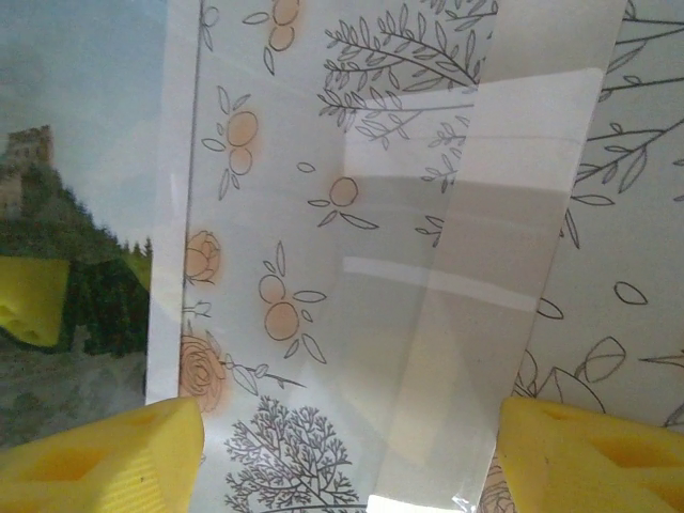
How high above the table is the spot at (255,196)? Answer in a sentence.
The spot at (255,196) is 0.0 cm above the table.
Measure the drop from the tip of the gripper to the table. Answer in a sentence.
The fingertips are 1.7 cm off the table.
